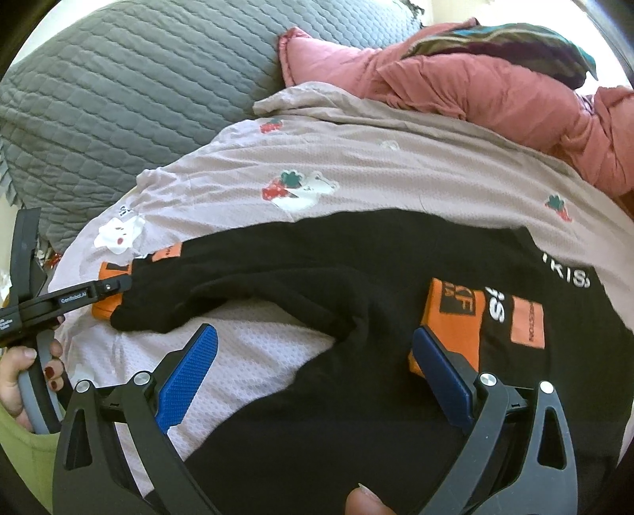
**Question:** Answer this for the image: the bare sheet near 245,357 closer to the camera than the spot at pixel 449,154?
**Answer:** yes

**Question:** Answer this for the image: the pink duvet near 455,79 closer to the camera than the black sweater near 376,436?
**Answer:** no

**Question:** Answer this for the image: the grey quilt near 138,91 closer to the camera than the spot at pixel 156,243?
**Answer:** no

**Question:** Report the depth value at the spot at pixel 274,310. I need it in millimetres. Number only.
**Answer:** 184

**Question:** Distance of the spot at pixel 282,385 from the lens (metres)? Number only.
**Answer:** 0.151

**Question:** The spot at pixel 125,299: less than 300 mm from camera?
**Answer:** yes

